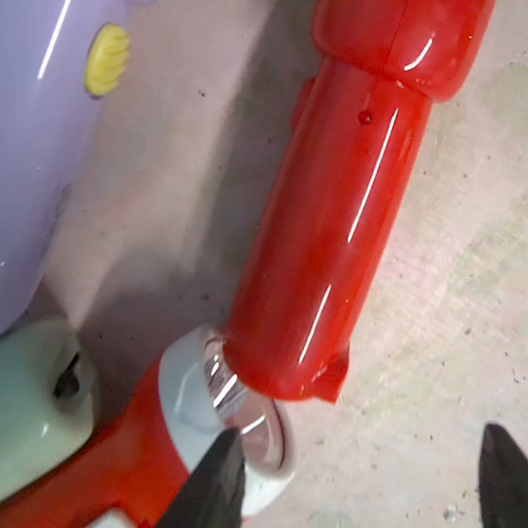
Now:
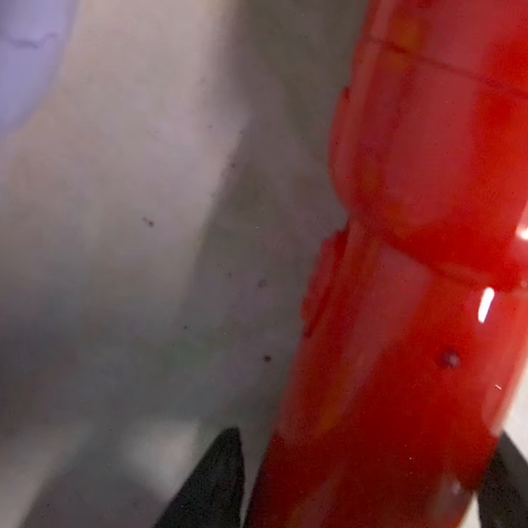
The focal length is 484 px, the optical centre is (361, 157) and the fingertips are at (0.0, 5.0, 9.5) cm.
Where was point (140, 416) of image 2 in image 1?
[186, 229]
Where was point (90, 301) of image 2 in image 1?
[162, 144]
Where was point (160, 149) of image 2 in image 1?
[212, 46]
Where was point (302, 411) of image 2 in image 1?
[292, 168]
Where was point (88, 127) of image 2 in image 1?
[170, 30]
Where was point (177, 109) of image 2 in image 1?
[223, 22]
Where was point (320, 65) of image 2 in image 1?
[308, 1]
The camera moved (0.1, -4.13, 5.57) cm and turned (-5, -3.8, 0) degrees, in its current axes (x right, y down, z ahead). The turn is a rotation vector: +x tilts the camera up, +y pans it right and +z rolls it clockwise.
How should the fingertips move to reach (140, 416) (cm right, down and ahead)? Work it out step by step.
In image 1: (186, 229)
Lens distortion: small
Corrected for the turn = (186, 229) rotated by (5, 3.8, 0) degrees = (223, 185)
Shift in y = 185 - 416 = -231 px
Pixels from centre = 185 - 157 = 28 px
Depth = (focal length * move down - pixels from centre * move ahead) / shift = (484 * (-4.13) - 28 * 5.57) / (-231) = (-1998.92 - 155.96) / (-231) = -2154.88 / (-231) = 9.3 cm
Right of the camera ≈ -4.3 cm
Down from the camera ≈ 4.7 cm
Offset = (right, down, depth) - fingertips = (-4.3, 4.7, 9.3) - (0.0, 5.0, 9.5) = (-4.3, -0.3, -0.2) cm
Between the fingers? maybe
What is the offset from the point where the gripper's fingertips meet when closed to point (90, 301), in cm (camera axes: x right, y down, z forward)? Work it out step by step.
In image 1: (162, 144)
Lens distortion: small
Corrected for the turn = (162, 144) rotated by (5, 3.8, 0) degrees = (198, 102)
Shift in y = 102 - 301 = -199 px
Pixels from centre = 102 - 157 = -55 px
Depth = (focal length * move down - pixels from centre * move ahead) / shift = (484 * (-4.13) - (-55) * 5.57) / (-199) = (-1998.92 - (-306.35)) / (-199) = -1692.57 / (-199) = 8.5 cm
Right of the camera ≈ -4.8 cm
Down from the camera ≈ 2.3 cm
Offset = (right, down, depth) - fingertips = (-4.8, 2.3, 8.5) - (0.0, 5.0, 9.5) = (-4.8, -2.7, -1.0) cm
Between the fingers? no
